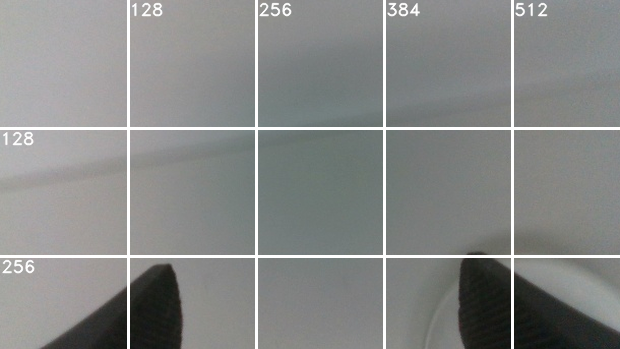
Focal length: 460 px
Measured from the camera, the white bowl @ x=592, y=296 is 15.5 inches away.
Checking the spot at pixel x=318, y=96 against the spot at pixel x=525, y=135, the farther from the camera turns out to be the spot at pixel x=525, y=135.
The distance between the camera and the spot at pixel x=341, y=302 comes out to 14.9 inches.
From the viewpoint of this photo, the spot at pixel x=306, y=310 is 14.7 inches away.
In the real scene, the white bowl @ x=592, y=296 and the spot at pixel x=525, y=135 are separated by 6.7 inches, point to point.
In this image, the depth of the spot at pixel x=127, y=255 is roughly 15.5 inches.
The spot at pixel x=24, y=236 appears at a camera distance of 15.7 inches.
